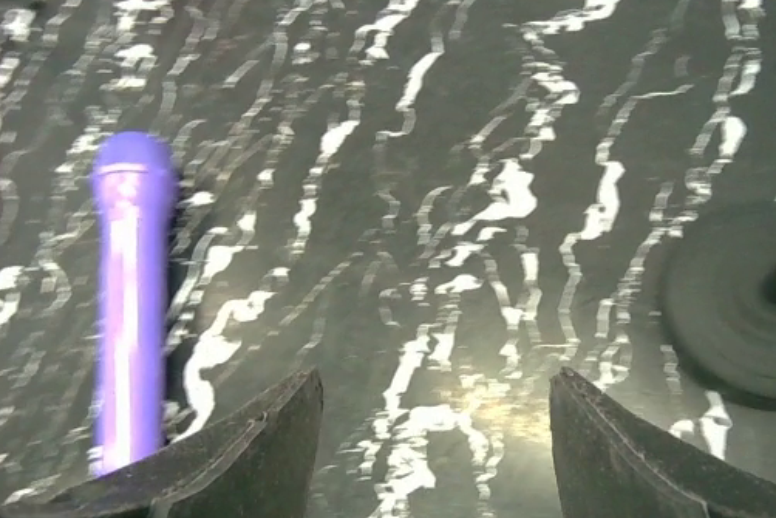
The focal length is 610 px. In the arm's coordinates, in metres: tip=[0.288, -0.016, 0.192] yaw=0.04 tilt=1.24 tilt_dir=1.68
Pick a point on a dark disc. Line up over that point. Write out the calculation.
Dark disc: at (770, 356)
Spot straight below the gripper: (498, 462)
Offset right in the picture ~ 0.135 m
Offset up in the picture ~ 0.046 m
Picture right, in the arm's axes = (cos(yaw), sin(yaw)) = (cos(0.04), sin(0.04)) = (0.999, 0.040)
Picture up, in the arm's axes = (-sin(yaw), cos(yaw)) = (-0.040, 0.999)
Move = offset right * picture right + offset up * picture up = 0.135 * (0.999, 0.040) + 0.046 * (-0.040, 0.999) = (0.133, 0.051) m
Target = tip + move = (0.288, -0.016) + (0.133, 0.051) = (0.421, 0.035) m
Distance to move = sqrt(0.133**2 + 0.051**2) = 0.142 m
Lined up before moving (within 0.02 m)? 0.142 >= 0.02, so no
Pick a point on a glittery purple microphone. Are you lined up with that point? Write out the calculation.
Glittery purple microphone: at (135, 183)
Spot straight below the gripper: (498, 462)
Offset right in the picture ~ -0.210 m
Offset up in the picture ~ 0.161 m
Picture right, in the arm's axes = (cos(yaw), sin(yaw)) = (cos(0.04), sin(0.04)) = (0.999, 0.040)
Picture up, in the arm's axes = (-sin(yaw), cos(yaw)) = (-0.040, 0.999)
Move = offset right * picture right + offset up * picture up = -0.210 * (0.999, 0.040) + 0.161 * (-0.040, 0.999) = (-0.216, 0.152) m
Target = tip + move = (0.288, -0.016) + (-0.216, 0.152) = (0.072, 0.136) m
Distance to move = sqrt((-0.216)**2 + 0.152**2) = 0.264 m
Lined up (within 0.02 m)? 0.264 >= 0.02, so no
